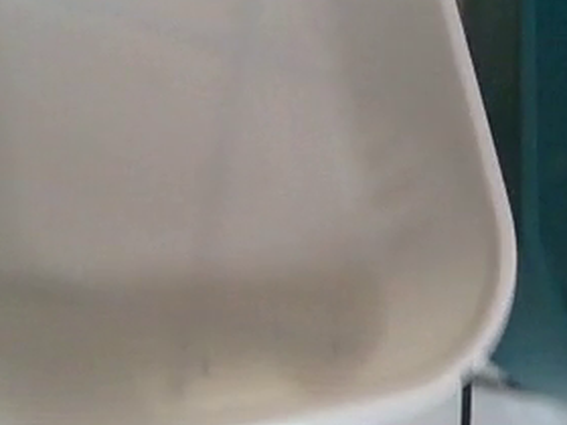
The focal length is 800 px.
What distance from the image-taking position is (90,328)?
23.8 cm

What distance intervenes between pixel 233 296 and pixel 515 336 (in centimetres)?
8.9

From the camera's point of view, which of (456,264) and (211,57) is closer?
(456,264)

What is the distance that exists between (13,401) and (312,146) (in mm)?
129

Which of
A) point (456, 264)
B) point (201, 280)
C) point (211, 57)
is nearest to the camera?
point (456, 264)

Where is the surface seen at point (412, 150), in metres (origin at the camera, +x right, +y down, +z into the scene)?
(0.042, -0.020, 0.260)

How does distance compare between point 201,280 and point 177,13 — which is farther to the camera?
point 177,13

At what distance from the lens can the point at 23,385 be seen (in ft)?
0.74

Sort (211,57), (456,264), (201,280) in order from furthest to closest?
(211,57), (201,280), (456,264)

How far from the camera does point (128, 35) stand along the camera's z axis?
277mm

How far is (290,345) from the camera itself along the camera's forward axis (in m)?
0.26

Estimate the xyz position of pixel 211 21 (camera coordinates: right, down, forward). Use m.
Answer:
(-0.026, -0.069, 0.289)

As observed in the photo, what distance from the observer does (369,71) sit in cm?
28.3

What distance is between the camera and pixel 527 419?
0.913 feet

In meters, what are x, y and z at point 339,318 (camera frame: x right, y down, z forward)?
(0.019, 0.035, 0.264)

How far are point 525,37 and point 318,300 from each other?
0.11 m

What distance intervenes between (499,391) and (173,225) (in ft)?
0.42

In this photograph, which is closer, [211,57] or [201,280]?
[201,280]

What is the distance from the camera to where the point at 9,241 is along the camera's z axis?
0.786ft

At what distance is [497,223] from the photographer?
0.727ft

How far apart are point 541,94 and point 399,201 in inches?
4.11

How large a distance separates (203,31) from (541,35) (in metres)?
0.15

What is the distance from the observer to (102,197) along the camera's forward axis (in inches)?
9.98
